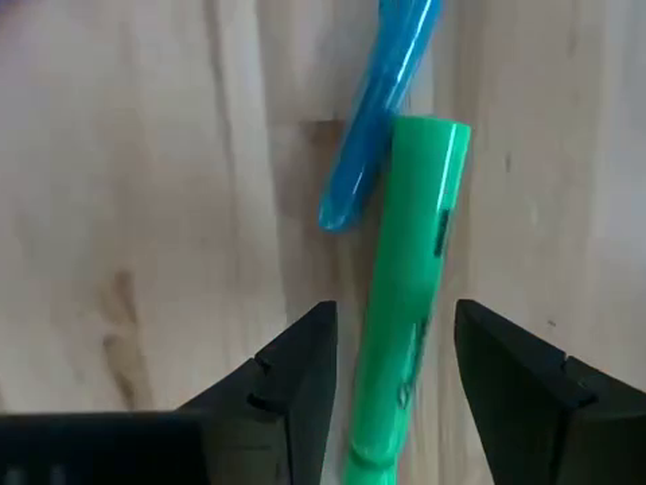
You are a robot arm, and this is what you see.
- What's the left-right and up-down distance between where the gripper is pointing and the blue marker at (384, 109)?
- 0.5 cm to the left, 4.9 cm up
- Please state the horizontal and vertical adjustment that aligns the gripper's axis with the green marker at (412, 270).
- 0.2 cm to the right, 1.2 cm up
